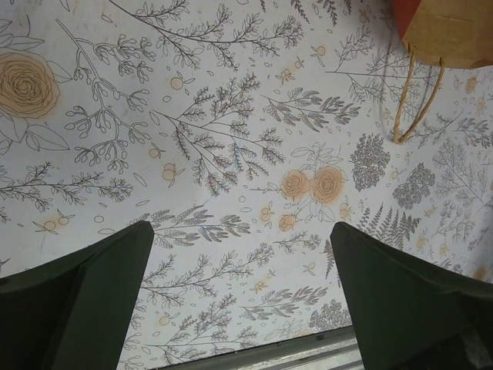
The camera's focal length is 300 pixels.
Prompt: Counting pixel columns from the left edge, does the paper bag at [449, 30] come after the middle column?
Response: Yes.

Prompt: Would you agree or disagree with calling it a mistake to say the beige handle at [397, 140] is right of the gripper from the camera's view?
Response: Disagree.

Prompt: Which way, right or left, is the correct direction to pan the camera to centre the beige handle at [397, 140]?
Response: Right.

